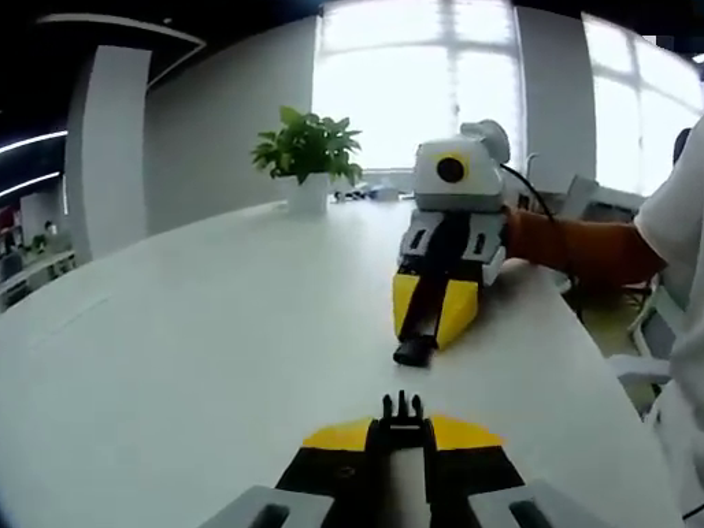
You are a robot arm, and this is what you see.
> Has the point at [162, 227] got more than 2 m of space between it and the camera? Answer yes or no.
Yes.
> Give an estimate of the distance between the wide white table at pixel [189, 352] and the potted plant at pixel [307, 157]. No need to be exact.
Roughly 0.73 m.
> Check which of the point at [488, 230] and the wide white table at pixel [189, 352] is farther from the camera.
The point at [488, 230].
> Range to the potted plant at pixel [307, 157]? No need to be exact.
Roughly 0.82 m.
